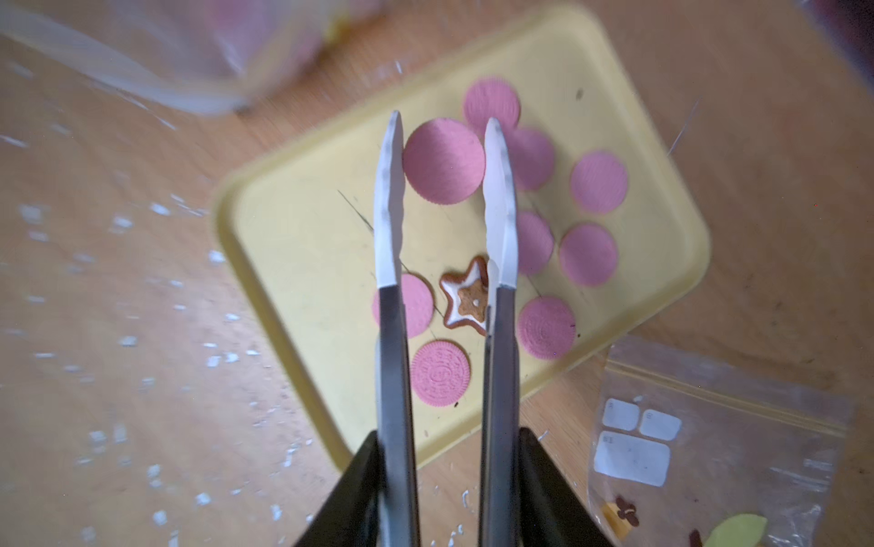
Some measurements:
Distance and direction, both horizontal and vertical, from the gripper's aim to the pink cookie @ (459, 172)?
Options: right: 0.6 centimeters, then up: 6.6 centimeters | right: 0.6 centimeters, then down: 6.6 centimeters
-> right: 0.6 centimeters, then up: 6.6 centimeters
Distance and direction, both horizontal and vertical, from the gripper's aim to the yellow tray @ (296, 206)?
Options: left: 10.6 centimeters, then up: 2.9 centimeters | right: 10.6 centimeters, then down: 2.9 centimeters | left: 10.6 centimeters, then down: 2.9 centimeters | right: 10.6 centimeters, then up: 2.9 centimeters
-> left: 10.6 centimeters, then up: 2.9 centimeters
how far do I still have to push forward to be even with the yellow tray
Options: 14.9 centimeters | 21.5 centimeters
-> 14.9 centimeters
